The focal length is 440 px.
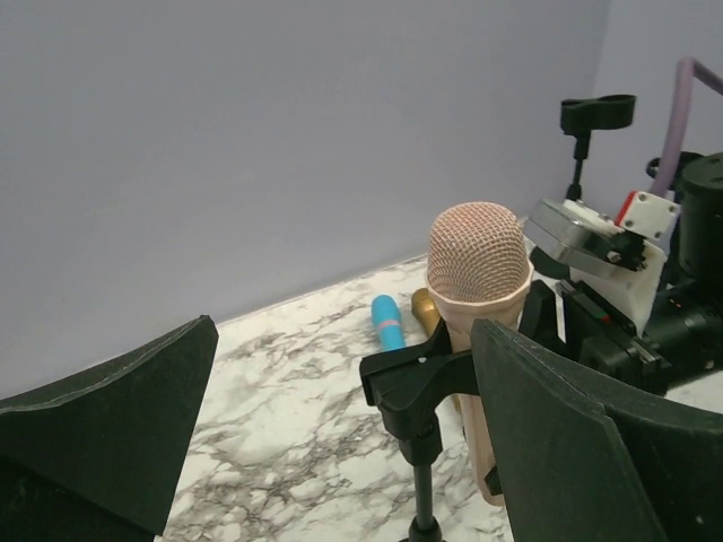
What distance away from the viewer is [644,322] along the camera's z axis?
0.756 feet

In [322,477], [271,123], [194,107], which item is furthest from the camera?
[271,123]

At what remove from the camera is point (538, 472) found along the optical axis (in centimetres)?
9.4

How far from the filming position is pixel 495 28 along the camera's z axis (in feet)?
2.281

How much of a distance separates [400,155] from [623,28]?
45.6cm

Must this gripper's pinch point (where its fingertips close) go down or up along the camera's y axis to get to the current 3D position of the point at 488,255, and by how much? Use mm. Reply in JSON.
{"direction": "up", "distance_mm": 27}

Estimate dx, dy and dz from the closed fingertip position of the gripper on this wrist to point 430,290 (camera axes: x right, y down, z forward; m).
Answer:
(0.037, -0.012, 0.057)

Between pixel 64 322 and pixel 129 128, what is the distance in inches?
11.89

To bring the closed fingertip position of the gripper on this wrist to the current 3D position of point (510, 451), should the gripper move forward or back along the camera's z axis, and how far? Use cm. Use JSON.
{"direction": "back", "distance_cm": 3.7}

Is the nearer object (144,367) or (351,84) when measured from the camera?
(144,367)

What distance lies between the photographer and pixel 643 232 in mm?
207

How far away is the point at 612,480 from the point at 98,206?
2.150 ft

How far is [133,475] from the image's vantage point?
0.322 ft

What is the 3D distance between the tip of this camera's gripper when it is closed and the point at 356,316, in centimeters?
58.2

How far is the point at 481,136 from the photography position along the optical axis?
0.790 m

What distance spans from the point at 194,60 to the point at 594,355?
55.1cm

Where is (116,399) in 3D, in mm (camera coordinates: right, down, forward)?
(-52, 26, 92)

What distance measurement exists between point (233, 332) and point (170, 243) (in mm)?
176

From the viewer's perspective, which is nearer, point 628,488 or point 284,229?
point 628,488

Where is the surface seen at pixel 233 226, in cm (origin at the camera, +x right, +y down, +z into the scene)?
(-20.0, -7.6, 67.4)

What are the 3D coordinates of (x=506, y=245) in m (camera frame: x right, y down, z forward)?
(0.060, -0.013, 0.187)

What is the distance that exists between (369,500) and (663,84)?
795 mm

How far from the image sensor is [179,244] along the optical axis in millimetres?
652

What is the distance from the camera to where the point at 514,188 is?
892 millimetres

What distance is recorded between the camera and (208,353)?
14.6 cm

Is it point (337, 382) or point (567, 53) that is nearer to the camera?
point (337, 382)

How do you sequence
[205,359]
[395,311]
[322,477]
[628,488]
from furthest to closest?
[395,311], [322,477], [205,359], [628,488]
